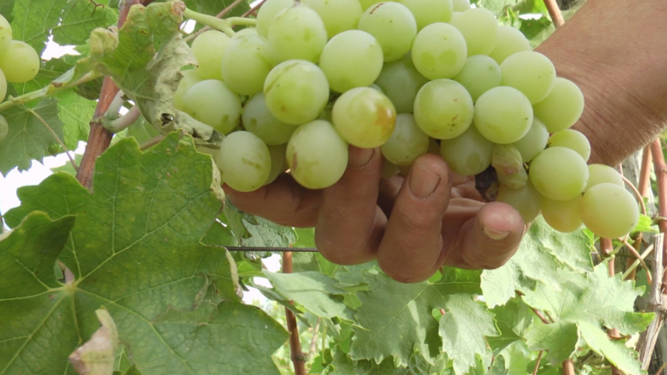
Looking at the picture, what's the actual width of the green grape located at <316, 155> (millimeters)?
~18 mm
